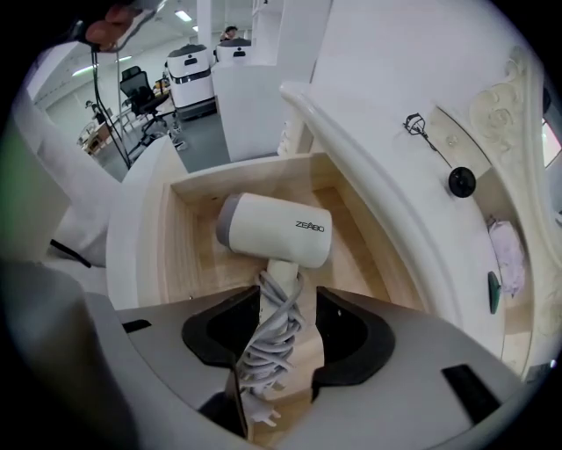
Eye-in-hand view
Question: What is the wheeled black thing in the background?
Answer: an office chair

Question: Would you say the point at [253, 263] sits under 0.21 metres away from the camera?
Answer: yep

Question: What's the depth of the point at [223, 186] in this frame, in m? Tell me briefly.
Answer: Roughly 0.155 metres from the viewpoint.

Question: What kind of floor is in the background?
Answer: plain grey floor

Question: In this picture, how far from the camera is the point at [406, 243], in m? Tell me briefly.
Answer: It's roughly 0.067 metres from the lens.

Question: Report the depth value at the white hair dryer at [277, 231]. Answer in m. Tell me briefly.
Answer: It's about 0.125 metres away.

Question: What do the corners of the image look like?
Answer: dark and rounded off

